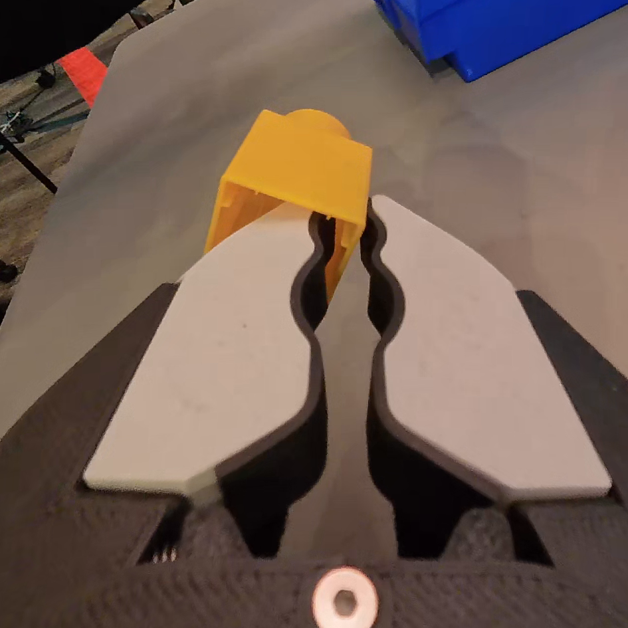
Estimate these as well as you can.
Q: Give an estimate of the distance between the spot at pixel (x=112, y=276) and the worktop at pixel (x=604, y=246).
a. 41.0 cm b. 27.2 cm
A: b
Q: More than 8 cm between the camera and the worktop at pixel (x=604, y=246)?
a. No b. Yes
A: b
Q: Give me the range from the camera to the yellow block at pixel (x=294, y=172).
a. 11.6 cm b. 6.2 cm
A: a
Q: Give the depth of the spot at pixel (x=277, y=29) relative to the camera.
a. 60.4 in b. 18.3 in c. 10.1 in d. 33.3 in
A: b
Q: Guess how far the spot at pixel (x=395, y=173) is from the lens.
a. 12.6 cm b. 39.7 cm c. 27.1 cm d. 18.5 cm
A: c
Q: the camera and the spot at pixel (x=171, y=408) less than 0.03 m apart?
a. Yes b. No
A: b
